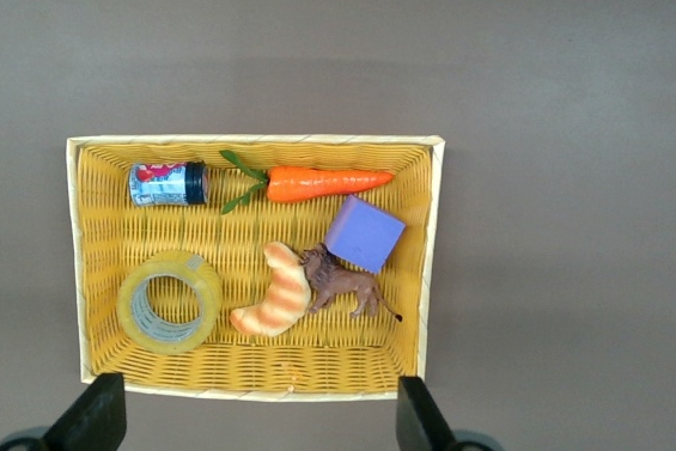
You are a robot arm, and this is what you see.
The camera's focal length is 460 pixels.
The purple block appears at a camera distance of 19.1 inches.
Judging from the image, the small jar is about 3.2 inches long.
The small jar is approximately 1.7 inches in width.
